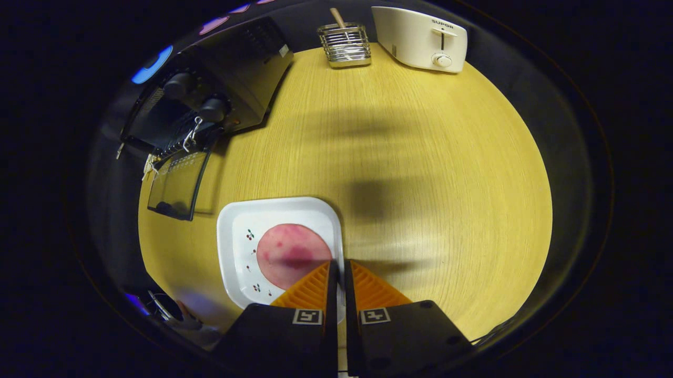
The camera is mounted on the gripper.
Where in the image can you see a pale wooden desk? (x=420, y=157)
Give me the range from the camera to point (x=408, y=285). Around 14.3 cm.
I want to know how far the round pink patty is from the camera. Around 16.0 cm.
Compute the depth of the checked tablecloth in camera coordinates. Not in frame.
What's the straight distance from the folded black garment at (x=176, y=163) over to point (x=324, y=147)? Can't see any folded black garment.
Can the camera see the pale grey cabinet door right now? Nope.
